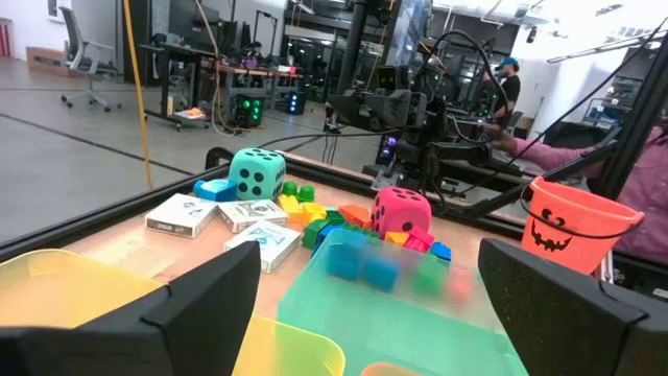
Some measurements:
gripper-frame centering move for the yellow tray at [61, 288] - left: 24.0 centimetres; down: 11.5 centimetres
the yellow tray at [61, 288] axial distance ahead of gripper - 13.6 centimetres
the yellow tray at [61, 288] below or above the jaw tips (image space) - below
